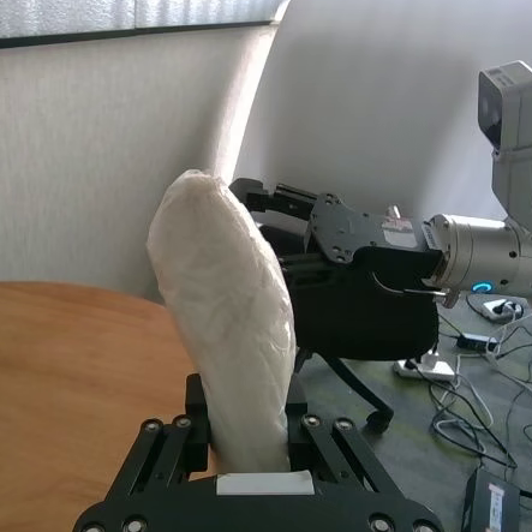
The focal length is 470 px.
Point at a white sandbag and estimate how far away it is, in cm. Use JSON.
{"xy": [222, 335], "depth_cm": 14.5}
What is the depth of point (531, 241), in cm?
33.6
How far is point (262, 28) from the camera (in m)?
1.30
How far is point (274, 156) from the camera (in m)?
1.36
